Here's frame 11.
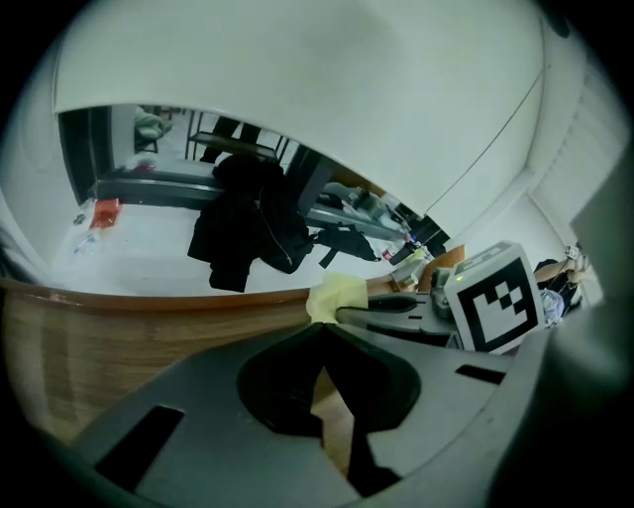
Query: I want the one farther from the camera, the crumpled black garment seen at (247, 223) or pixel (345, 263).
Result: pixel (345, 263)
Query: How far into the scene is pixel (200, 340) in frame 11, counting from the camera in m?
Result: 0.095
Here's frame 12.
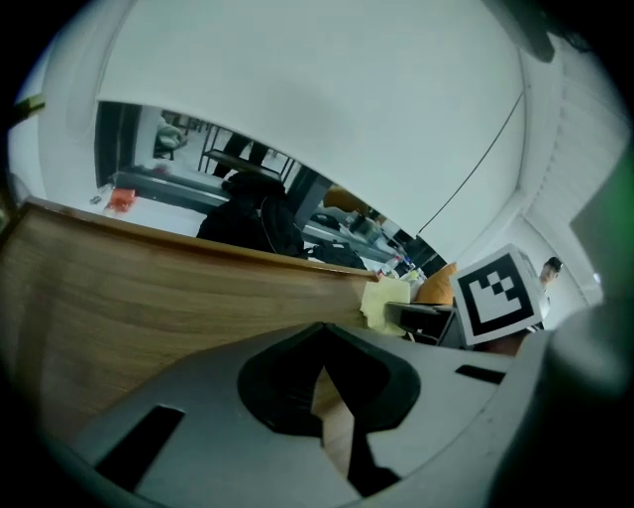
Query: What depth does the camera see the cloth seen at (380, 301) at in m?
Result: 0.223
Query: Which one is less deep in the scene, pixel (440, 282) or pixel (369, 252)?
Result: pixel (440, 282)
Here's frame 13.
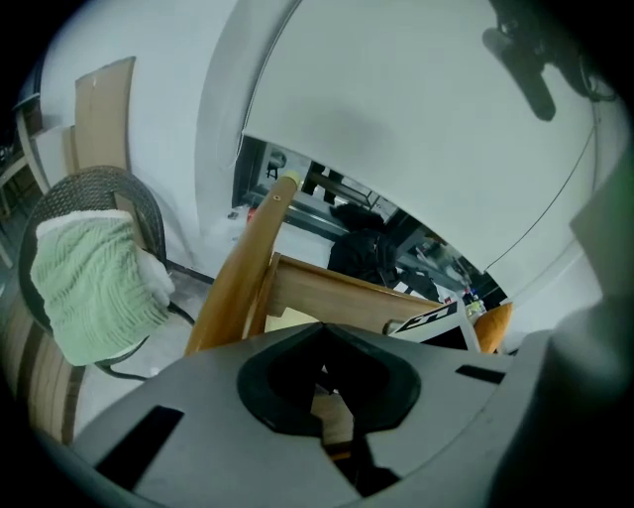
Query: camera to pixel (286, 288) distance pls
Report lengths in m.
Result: 0.229
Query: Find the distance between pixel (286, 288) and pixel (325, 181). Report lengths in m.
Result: 1.316
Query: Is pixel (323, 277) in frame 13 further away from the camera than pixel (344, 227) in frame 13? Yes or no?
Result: No
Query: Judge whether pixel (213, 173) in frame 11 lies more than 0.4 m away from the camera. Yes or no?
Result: Yes
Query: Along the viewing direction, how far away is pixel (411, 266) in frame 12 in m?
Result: 1.072
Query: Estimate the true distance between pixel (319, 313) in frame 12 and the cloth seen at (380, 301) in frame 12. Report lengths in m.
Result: 0.104
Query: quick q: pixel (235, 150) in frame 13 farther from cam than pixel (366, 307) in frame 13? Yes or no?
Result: Yes
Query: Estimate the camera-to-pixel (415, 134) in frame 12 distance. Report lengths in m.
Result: 0.445
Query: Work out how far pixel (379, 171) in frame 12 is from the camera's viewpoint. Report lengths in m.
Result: 0.533
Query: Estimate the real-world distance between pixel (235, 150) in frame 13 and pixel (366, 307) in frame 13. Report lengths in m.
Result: 0.635
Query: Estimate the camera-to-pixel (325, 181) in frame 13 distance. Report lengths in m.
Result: 1.325
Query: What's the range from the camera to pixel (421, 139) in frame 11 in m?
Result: 0.418
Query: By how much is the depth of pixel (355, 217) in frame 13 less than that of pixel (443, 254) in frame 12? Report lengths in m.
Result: 0.558
